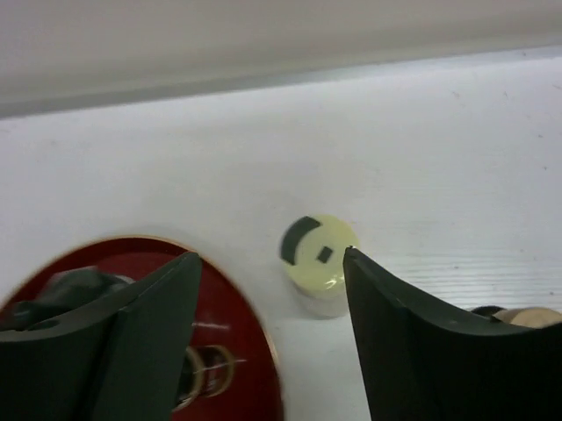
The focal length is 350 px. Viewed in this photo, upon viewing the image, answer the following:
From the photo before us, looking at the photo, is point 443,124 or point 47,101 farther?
point 47,101

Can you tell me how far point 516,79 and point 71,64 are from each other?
0.486 m

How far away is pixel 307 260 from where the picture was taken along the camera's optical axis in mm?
201

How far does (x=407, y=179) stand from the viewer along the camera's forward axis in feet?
1.045

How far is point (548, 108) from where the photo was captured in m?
0.317

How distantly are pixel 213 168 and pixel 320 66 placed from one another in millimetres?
166

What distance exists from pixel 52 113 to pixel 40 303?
349mm

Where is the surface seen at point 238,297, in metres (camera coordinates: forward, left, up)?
(0.298, 0.038, -0.073)

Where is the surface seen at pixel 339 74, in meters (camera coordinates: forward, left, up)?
(0.372, -0.061, 0.150)

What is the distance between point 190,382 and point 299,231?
0.115 m

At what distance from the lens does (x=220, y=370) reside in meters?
0.274

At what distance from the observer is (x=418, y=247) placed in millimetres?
296

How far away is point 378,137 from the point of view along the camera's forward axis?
33.9 centimetres

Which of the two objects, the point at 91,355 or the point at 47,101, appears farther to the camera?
the point at 47,101

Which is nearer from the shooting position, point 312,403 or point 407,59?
point 312,403

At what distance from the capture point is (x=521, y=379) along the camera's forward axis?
43 millimetres

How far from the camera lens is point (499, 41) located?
0.353 meters

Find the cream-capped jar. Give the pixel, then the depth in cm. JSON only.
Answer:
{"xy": [318, 254], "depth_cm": 20.1}
